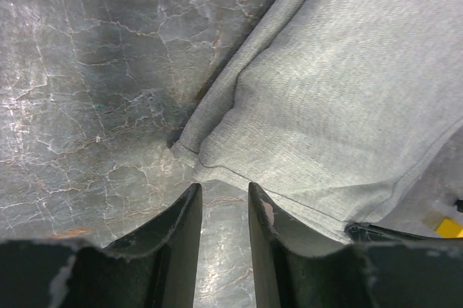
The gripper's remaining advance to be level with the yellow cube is eighty-six millimetres.
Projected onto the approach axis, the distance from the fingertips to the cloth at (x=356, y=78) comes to ninety-four millimetres.
